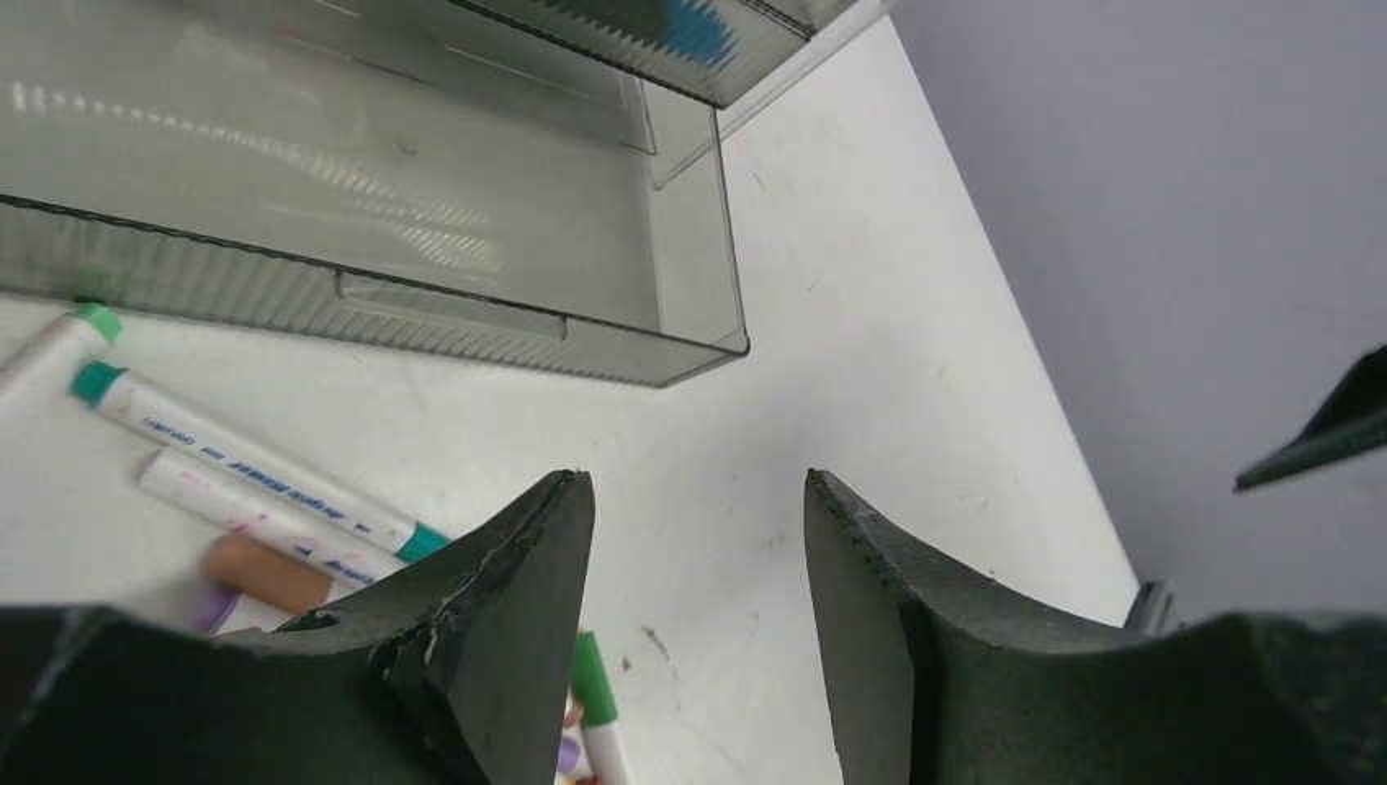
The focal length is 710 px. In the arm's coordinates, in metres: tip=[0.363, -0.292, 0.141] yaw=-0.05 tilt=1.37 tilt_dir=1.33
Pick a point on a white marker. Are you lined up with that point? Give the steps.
White marker: at (180, 478)
Spot straight below the gripper: (450, 566)
Error right in the image ≈ -0.080 m
Error up in the image ≈ 0.012 m
Image right, in the arm's axes = (cos(yaw), sin(yaw)) = (cos(-0.05), sin(-0.05)) = (0.999, -0.050)
Image up, in the arm's axes = (-sin(yaw), cos(yaw)) = (0.050, 0.999)
Move = error right × image right + error up × image up = -0.080 × (0.999, -0.050) + 0.012 × (0.050, 0.999) = (-0.079, 0.016) m
Target = tip + move = (0.363, -0.292) + (-0.079, 0.016) = (0.284, -0.276) m
Length of the move = √((-0.079)² + 0.016²) = 0.081 m
Lined up (within 0.02 m)? 0.081 ≥ 0.02, so no
